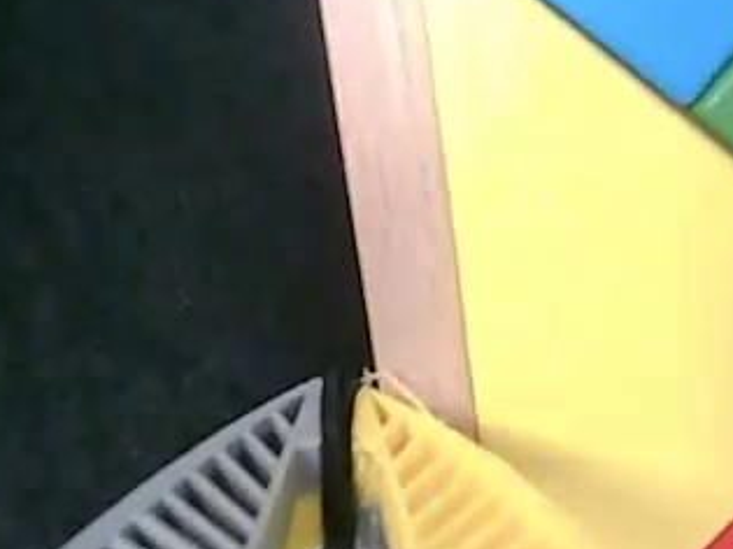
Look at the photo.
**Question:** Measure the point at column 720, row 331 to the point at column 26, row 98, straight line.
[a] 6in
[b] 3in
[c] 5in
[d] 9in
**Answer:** [b] 3in

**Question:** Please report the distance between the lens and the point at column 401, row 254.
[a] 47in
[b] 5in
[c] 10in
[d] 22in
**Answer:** [b] 5in

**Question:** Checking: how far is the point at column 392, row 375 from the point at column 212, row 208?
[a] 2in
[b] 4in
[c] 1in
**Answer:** [c] 1in

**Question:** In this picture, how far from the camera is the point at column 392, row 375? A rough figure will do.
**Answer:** 5in.

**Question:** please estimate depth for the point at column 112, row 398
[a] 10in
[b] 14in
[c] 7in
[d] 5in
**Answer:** [d] 5in

